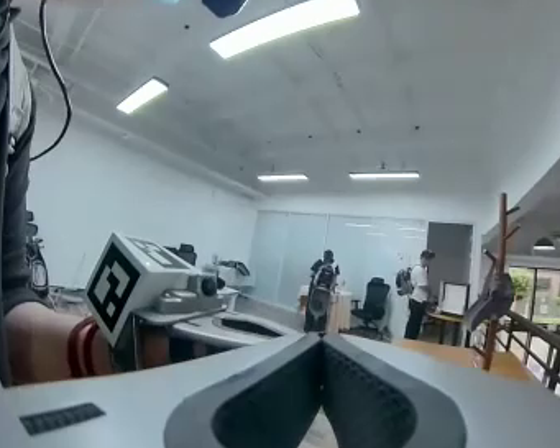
<question>Looking at this photo, would you say the spot at (248, 151) is nearer to the camera than the spot at (123, 48)?
A) Yes
B) No</question>
<answer>B</answer>
<question>what is distance of the spot at (363, 330) to the camera
A) 13.3 feet
B) 8.1 feet</question>
<answer>A</answer>
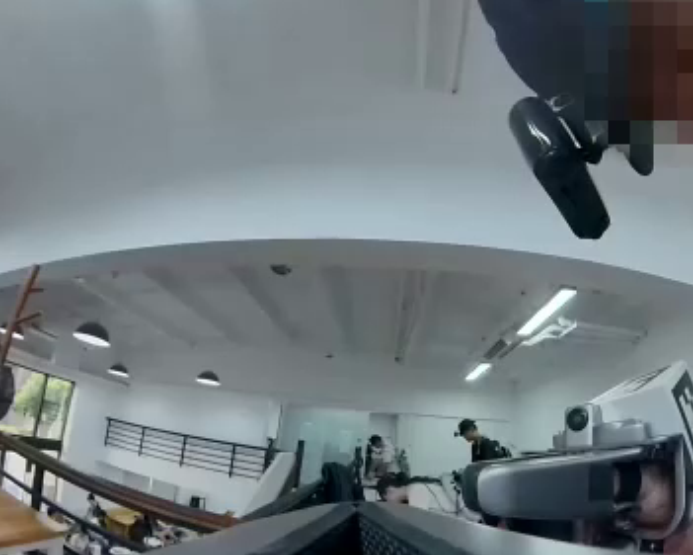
<question>Looking at this photo, would you say the spot at (459, 101) is nearer to the camera than the spot at (222, 411)?
A) No
B) Yes</question>
<answer>B</answer>
<question>what is distance of the spot at (427, 241) to the camera
A) 4.4 feet
B) 6.1 feet
C) 8.6 feet
D) 3.1 feet</question>
<answer>A</answer>
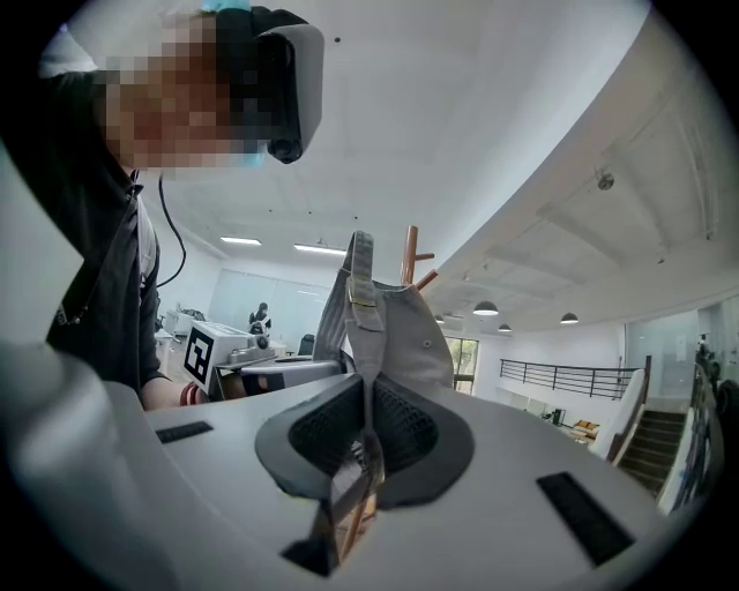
<question>Looking at this photo, would you say the spot at (498, 364) is nearer to the camera than the spot at (383, 181)?
A) No
B) Yes</question>
<answer>A</answer>
<question>what is distance of the spot at (258, 298) to the camera
A) 4.4 feet
B) 6.4 feet
C) 9.4 feet
D) 13.8 feet</question>
<answer>D</answer>
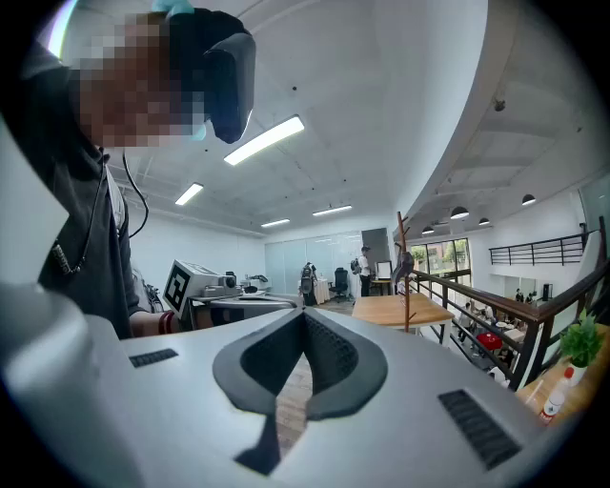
<question>Looking at this photo, would you say the spot at (345, 261) is nearer to the camera than the spot at (344, 306)?
A) No
B) Yes</question>
<answer>A</answer>
<question>what is distance of the spot at (278, 267) to the camera
A) 31.2 feet
B) 10.9 feet
C) 18.4 feet</question>
<answer>C</answer>
